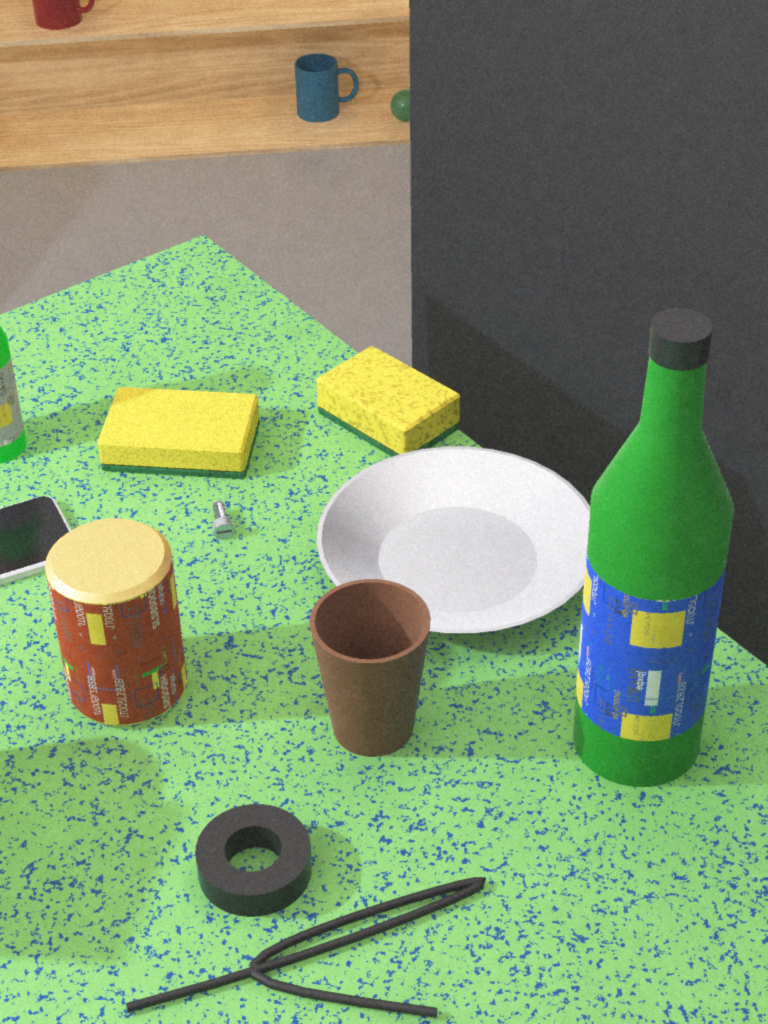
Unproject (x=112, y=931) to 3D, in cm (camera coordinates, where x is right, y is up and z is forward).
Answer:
(-14.8, -22.9, 97.9)

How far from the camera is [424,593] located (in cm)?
117.4

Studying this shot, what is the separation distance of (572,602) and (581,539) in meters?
0.045

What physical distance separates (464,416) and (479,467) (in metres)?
0.507

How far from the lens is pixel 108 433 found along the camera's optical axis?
1272 mm

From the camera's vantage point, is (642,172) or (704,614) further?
(642,172)

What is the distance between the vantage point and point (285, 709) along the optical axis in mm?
1103

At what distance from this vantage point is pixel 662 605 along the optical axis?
0.956m

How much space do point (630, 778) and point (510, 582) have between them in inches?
7.21

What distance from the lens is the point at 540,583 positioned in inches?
46.25

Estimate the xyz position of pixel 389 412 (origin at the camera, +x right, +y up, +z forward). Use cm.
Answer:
(0.4, 7.1, 127.6)

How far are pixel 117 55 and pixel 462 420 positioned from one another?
1.706 m

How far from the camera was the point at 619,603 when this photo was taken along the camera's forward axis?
0.965 metres

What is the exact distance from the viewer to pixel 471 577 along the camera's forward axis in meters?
1.185

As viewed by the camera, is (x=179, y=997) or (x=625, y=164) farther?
(x=625, y=164)

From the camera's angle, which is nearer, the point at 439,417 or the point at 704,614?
the point at 704,614

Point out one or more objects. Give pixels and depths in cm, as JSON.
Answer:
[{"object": "sponge", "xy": [388, 403], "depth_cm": 128.4}]

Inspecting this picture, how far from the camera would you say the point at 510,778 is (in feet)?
3.470
